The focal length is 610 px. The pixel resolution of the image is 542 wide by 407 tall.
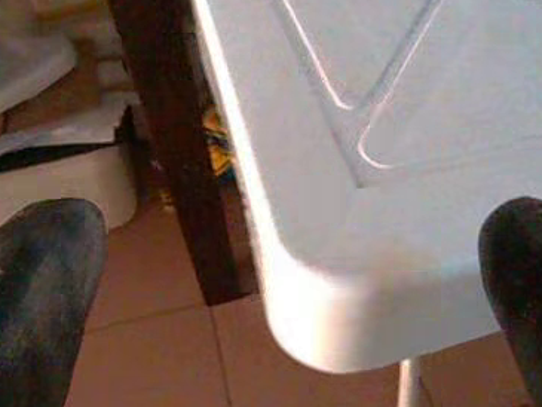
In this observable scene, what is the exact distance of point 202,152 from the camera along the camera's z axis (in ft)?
2.20

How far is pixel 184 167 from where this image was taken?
27.01 inches

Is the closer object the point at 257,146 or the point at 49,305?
the point at 49,305

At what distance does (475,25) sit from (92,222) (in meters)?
0.16

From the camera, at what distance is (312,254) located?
0.15m

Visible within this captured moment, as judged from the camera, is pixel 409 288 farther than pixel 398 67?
No

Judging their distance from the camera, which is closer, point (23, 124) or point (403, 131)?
point (403, 131)

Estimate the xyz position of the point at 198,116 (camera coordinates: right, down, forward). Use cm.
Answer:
(-7.7, -9.1, 62.5)

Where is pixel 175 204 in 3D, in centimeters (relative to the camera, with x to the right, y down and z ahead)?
(-11.8, 0.1, 73.3)

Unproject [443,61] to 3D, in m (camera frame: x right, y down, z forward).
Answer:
(0.055, -0.046, 0.194)

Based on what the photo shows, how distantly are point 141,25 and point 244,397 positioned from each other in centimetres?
54.9

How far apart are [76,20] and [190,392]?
0.61m

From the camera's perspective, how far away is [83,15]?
960mm

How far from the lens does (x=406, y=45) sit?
20.1cm

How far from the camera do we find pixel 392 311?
148 millimetres

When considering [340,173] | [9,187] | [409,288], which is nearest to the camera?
[409,288]

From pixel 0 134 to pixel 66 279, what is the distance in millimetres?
866

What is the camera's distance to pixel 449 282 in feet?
0.47

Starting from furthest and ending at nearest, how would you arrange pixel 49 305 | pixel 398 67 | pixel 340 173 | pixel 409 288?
1. pixel 398 67
2. pixel 340 173
3. pixel 409 288
4. pixel 49 305

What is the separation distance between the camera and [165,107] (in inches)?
23.86

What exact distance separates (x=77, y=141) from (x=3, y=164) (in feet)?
0.36

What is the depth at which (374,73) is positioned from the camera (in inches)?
7.63

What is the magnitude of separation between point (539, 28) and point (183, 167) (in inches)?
20.55
